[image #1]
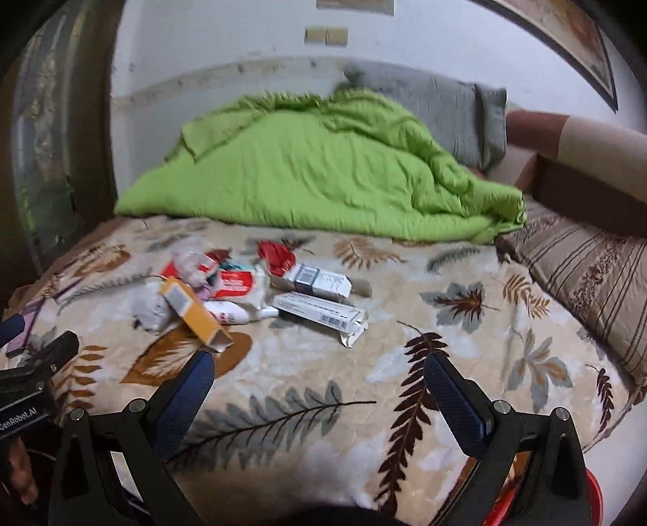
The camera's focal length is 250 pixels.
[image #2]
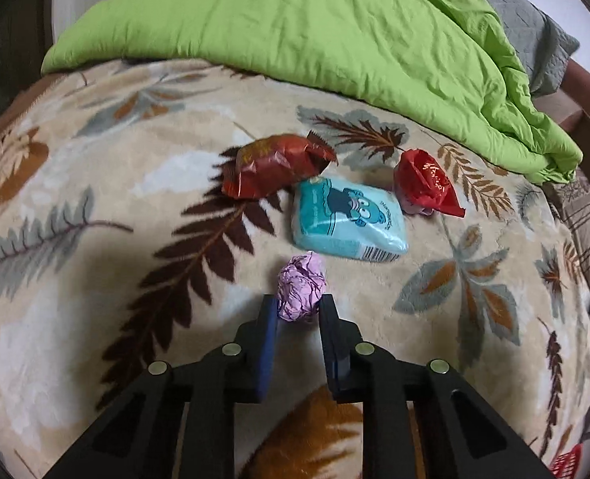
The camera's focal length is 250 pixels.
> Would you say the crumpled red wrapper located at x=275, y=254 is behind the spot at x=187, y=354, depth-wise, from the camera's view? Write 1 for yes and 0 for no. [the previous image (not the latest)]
1
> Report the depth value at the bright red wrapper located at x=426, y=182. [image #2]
6.1 inches
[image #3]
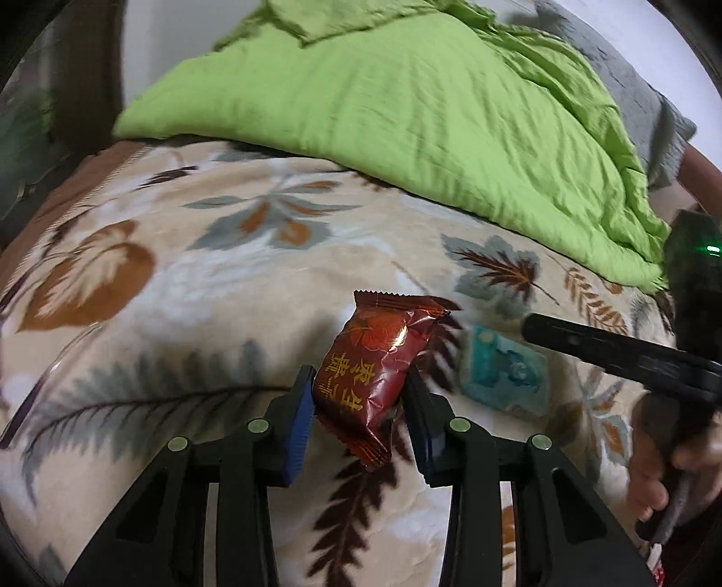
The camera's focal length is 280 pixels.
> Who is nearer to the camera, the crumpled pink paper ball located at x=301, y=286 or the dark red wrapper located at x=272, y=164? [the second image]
The crumpled pink paper ball
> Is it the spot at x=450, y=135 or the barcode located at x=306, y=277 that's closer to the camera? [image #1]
The barcode located at x=306, y=277
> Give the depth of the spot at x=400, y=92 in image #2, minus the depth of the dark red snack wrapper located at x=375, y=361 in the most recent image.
7.5 inches
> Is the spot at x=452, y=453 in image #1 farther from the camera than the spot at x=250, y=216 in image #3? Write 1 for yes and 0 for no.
0
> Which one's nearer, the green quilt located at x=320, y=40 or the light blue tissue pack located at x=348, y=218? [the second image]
The light blue tissue pack
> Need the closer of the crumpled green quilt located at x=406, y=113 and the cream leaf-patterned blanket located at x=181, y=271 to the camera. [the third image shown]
The cream leaf-patterned blanket
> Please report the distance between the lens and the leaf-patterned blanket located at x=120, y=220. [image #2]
4.8 inches
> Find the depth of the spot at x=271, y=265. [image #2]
5.5 inches
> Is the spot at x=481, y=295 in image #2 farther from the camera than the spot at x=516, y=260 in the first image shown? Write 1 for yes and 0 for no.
0
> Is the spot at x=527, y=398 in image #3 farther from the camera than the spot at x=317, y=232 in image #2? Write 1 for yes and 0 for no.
1
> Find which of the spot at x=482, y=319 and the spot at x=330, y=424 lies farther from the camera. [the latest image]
The spot at x=482, y=319
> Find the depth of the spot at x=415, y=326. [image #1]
12.5 inches
